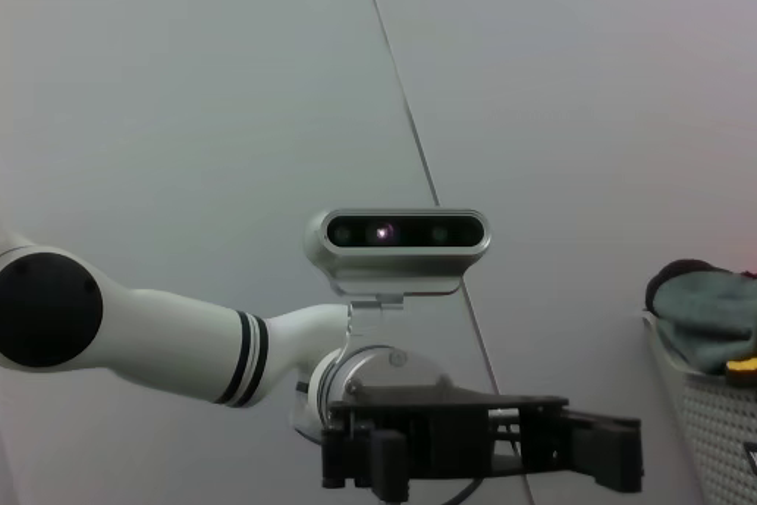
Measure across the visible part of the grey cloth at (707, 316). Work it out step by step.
Physical size ≈ 7.0 cm
Edges: (707, 270), (707, 372)
Size in pixels = 372 - 270 = 102 px
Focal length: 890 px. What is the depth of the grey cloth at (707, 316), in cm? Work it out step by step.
Depth = focal length * physical size / size in pixels = 890 * 7.0 / 102 = 61.1 cm
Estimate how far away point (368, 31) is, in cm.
75.5
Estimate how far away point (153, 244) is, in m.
0.732
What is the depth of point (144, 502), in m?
0.707
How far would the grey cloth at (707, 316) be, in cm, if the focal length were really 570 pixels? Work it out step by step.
Depth = focal length * physical size / size in pixels = 570 * 7.0 / 102 = 39.1 cm
